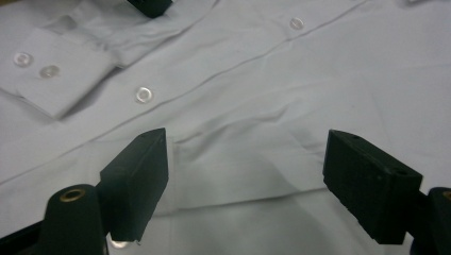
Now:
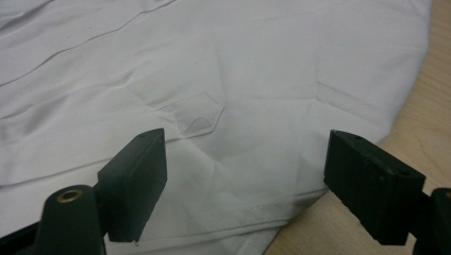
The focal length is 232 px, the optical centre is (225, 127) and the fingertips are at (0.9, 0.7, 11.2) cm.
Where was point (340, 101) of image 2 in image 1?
out of view
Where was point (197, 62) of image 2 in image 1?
[351, 106]
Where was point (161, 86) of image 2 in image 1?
[315, 128]
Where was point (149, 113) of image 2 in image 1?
[306, 155]
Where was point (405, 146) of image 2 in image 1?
out of view
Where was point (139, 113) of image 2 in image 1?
[296, 154]
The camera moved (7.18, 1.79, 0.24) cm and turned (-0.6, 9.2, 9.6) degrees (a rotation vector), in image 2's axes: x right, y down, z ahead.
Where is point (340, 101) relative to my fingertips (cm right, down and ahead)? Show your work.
Match in image 1: out of view, so can't triangulate
Depth ≈ 14.7 cm
Right of the camera = (x - centre x) · depth / focal length = (340 - 225) · 14.7 / 232 = 7.3 cm
Down from the camera = (y - centre y) · depth / focal length = (101 - 127) · 14.7 / 232 = -1.6 cm
From the fingertips = (right, down, depth) - fingertips = (7.3, -1.6, 14.7) - (0.9, 0.7, 11.2) = (6.4, -2.3, 3.5) cm
Would the fingertips close on that exact spot? no
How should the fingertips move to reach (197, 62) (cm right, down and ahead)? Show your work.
Match in image 1: (351, 106)
Lens distortion: small
Corrected for the turn = (351, 106) rotated by (0.6, -9.2, -9.6) degrees = (302, 89)
Disparity in x = 302 - 197 = 105 px
Pixels from centre = 302 - 225 = 77 px
Depth = (focal length · move right - pixels from centre · move ahead) / disparity = (232 · 7.18 - 77 · 0.24) / 105 = (1665.76 - 18.48) / 105 = 1647.28 / 105 = 15.7 cm
Right of the camera = (x - centre x) · depth / focal length = (197 - 225) · 15.7 / 232 = -1.9 cm
Down from the camera = (y - centre y) · depth / focal length = (62 - 127) · 15.7 / 232 = -4.4 cm
From the fingertips = (right, down, depth) - fingertips = (-1.9, -4.4, 15.7) - (0.9, 0.7, 11.2) = (-2.8, -5.1, 4.5) cm
Would the fingertips close on that exact spot? no
